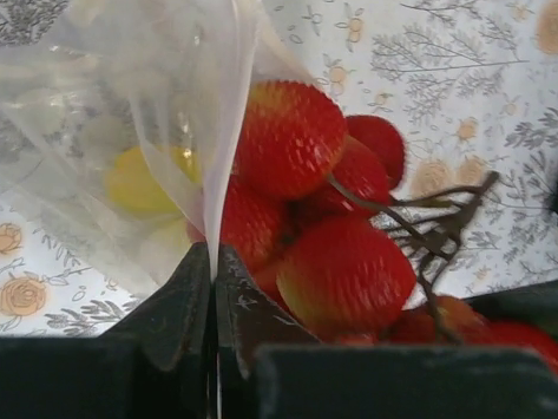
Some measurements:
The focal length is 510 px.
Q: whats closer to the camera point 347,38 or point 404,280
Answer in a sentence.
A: Point 404,280 is closest.
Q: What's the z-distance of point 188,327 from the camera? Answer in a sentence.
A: Point 188,327 sits about 8.4 cm away.
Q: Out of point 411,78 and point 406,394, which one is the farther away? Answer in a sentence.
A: It's point 411,78.
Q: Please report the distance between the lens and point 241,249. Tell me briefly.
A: 16.1 cm.
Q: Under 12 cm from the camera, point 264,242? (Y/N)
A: N.
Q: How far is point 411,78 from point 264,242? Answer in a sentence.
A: That's roughly 27.6 cm.
